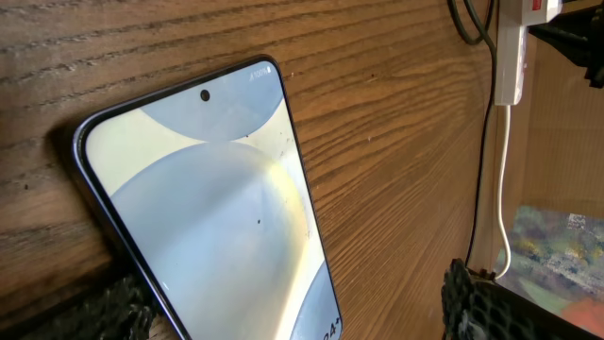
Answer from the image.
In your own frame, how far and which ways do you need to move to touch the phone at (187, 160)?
left 3.6cm; up 3.3cm; forward 1.8cm
